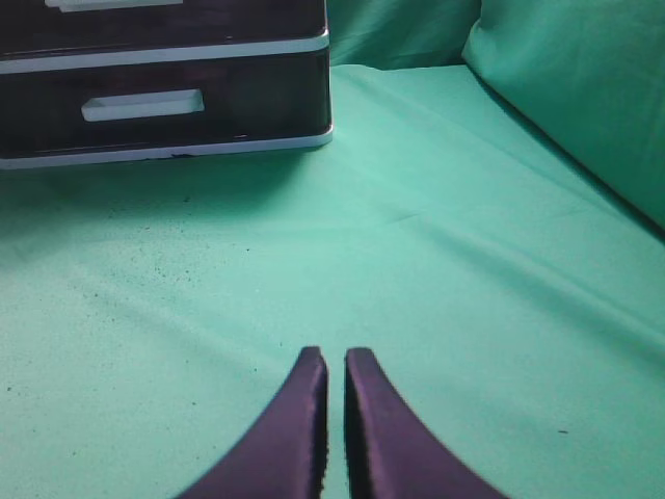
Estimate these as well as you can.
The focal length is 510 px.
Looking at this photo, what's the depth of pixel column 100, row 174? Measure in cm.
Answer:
Roughly 47.8 centimetres.
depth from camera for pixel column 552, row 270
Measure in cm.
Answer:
Roughly 33.6 centimetres.
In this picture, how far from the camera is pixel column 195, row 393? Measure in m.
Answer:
Roughly 0.280 metres.
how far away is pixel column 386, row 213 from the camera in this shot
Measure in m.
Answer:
Roughly 0.398 metres.
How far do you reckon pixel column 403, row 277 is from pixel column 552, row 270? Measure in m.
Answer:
Roughly 0.097 metres.
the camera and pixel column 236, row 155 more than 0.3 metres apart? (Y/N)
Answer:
Y.
